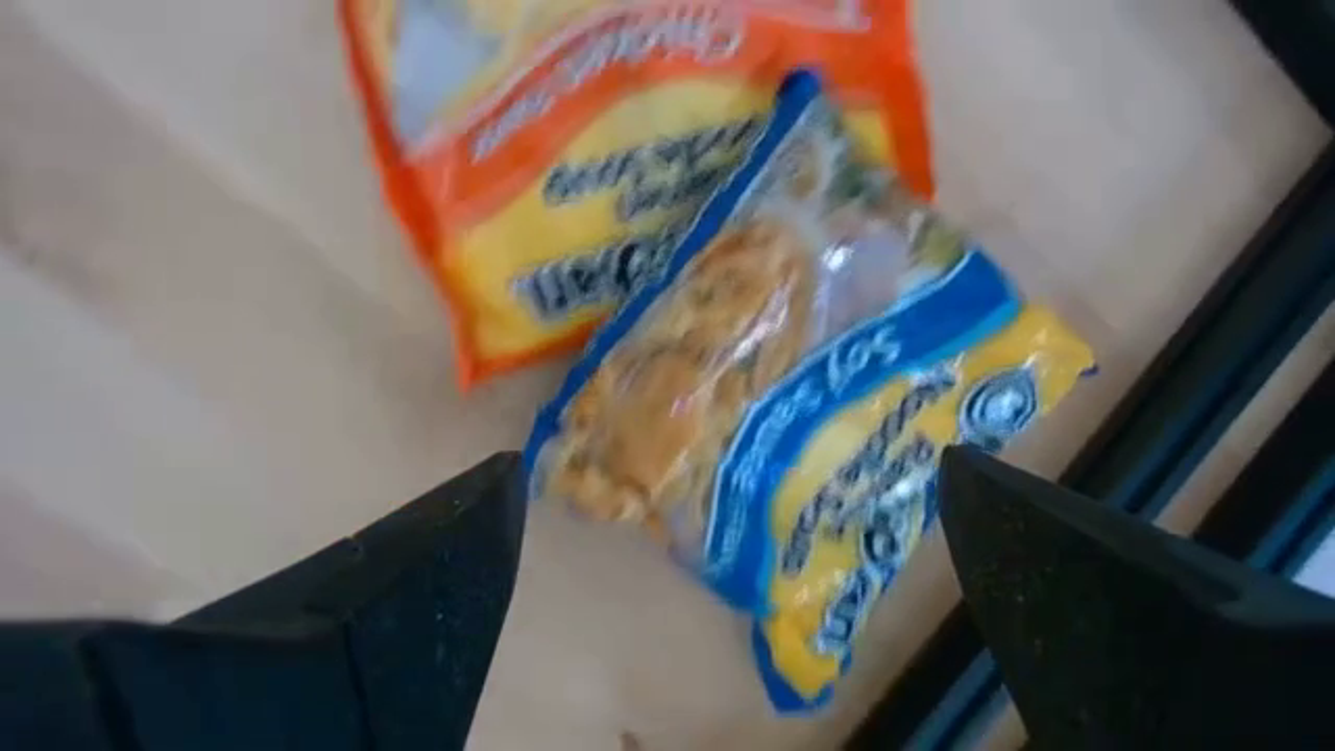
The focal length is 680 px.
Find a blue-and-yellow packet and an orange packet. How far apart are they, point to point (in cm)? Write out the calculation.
Blue-and-yellow packet: at (827, 347), depth ≈ 16.0 cm
Orange packet: at (568, 115), depth ≈ 15.8 cm
Offset across the image ≈ 8.1 cm
Depth offset = 16.0 − 15.8 = 0.2 cm
Straight-line distance = √(offset across the image² + depth offset²) = √(8.1² + 0.2²) = 8.1 cm
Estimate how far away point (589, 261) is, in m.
0.17
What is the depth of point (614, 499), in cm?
16.6
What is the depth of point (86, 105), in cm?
16.4
